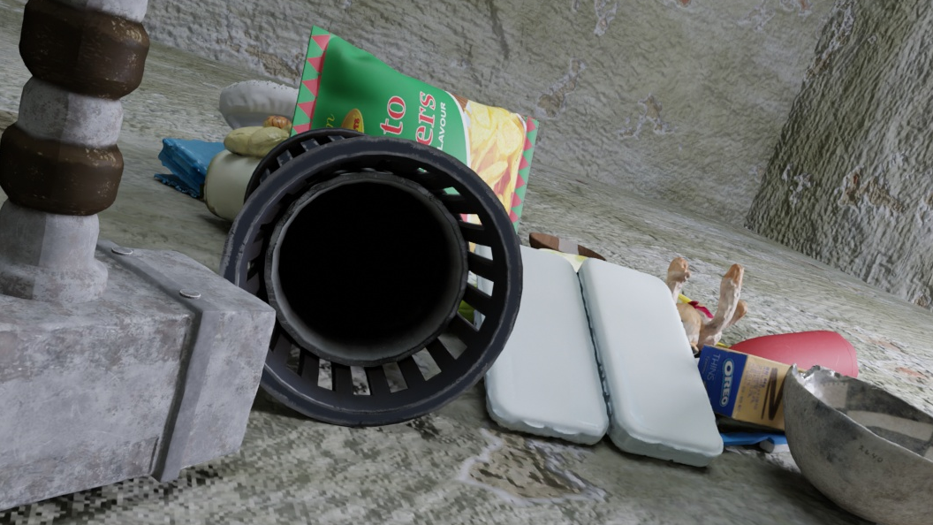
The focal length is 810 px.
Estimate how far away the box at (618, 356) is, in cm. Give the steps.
Edges: (484, 392), (722, 439)
Physical size ≈ 18.9 cm
Size in the image = √((722 - 484)² + (439 - 392)²) = 243 px
Distance from the camera = focal length × physical size / size in the image = 810 × 18.9 / 243 = 63.0 cm
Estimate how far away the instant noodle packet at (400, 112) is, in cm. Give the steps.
Edges: (301, 78), (529, 174)
Physical size ≈ 23.2 cm
Size in the image = √((529 - 301)² + (174 - 78)²) = 247 px
Distance from the camera = focal length × physical size / size in the image = 810 × 23.2 / 247 = 76.1 cm
